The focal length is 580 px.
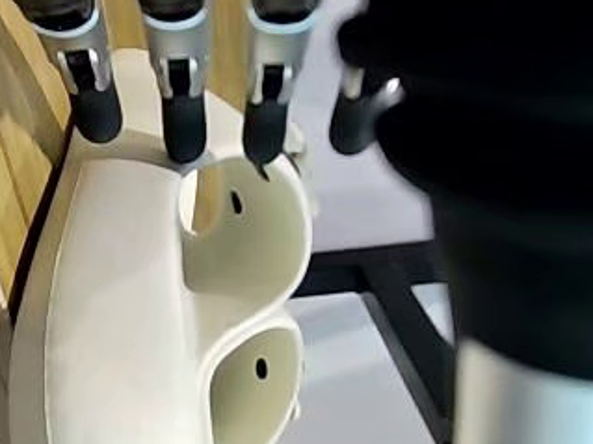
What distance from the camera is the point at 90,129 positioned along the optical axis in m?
0.15

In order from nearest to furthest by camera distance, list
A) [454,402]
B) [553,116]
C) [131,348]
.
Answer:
[553,116], [131,348], [454,402]

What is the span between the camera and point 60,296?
155 mm

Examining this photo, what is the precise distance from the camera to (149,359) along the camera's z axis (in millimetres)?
160

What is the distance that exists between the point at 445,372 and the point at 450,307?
0.766 ft

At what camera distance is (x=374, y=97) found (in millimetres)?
117

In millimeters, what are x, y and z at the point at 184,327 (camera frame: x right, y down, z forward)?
(-33, 32, 172)

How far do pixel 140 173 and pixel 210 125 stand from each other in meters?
0.03

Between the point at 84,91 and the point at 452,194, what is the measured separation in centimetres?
10.0

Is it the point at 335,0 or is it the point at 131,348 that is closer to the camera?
the point at 131,348

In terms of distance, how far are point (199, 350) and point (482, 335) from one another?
0.418ft

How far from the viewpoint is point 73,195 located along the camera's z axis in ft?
0.56

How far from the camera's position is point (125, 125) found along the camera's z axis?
195mm

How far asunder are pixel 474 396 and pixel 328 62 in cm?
32.2

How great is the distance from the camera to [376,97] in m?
0.12

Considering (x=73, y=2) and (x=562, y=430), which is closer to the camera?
(x=562, y=430)

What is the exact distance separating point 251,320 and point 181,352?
0.04m

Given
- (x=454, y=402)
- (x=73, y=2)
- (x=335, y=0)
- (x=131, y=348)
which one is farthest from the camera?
(x=335, y=0)

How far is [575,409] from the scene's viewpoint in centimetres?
6.9

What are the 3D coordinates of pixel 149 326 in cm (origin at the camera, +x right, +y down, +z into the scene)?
(-4.1, 3.0, 16.2)

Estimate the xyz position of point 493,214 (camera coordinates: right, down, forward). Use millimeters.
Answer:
(21, -1, 62)

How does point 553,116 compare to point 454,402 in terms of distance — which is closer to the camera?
point 553,116

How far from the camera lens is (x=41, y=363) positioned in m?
0.15
